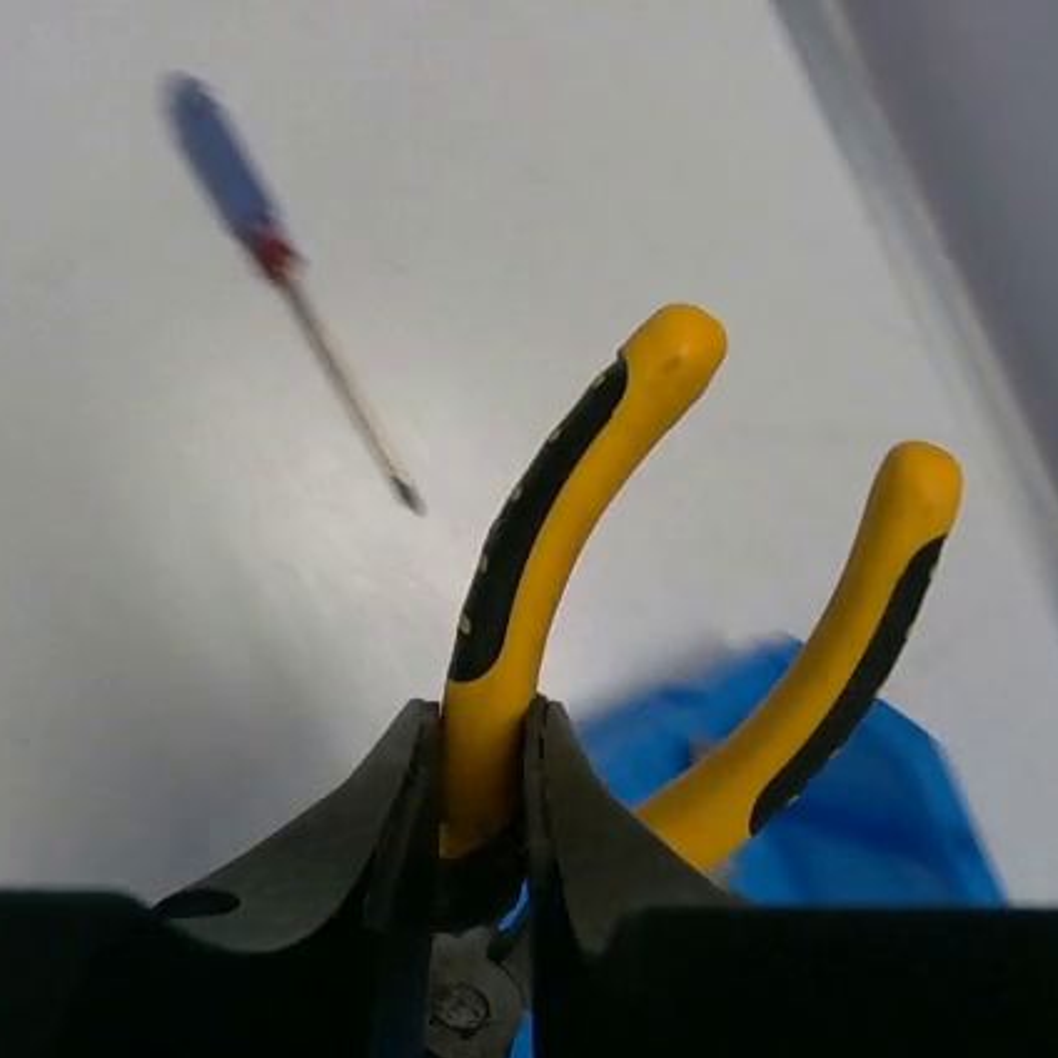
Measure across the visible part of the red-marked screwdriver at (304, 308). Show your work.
Actual size ≈ 18.3 cm
Opposite edges: (173, 78), (421, 511)
Size in pixels = √((421 − 173)² + (511 − 78)²) = 499 px
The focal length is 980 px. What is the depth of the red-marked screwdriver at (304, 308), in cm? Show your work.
Distance = focal length × actual size ÷ size in pixels = 980 × 18.3 ÷ 499 = 35.9 cm
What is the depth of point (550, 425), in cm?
37.8
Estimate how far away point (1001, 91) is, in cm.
38.5
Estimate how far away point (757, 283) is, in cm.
39.9
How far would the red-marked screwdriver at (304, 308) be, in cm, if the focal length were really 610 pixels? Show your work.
Distance = focal length × actual size ÷ size in pixels = 610 × 18.3 ÷ 499 = 22.4 cm
